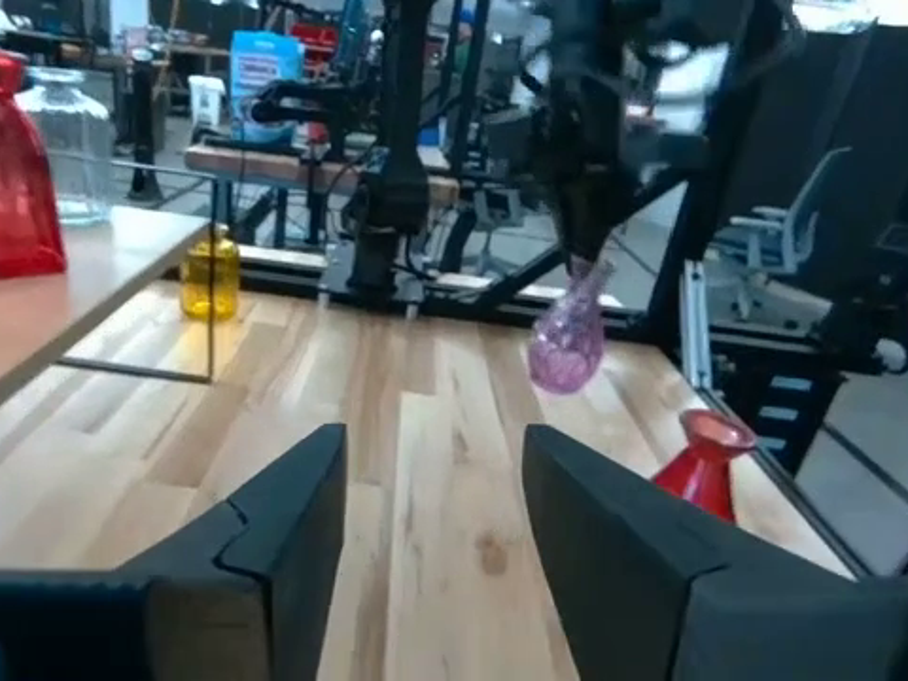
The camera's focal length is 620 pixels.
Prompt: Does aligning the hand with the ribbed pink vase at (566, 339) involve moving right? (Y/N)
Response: Y

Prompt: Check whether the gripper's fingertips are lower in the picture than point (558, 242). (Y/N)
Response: Y.

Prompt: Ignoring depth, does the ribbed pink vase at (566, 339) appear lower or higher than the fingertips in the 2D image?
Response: In the 2D image, the ribbed pink vase at (566, 339) appears higher than the fingertips.

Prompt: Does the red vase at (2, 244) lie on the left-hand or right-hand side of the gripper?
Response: Left, as far as I can tell.

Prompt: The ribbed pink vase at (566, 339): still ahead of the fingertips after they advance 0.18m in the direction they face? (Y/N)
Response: Y

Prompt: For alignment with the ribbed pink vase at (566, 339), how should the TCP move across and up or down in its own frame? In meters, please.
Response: Go 0.130m right and 0.105m down.

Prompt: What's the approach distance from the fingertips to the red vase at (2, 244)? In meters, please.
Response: Approximately 0.219m.

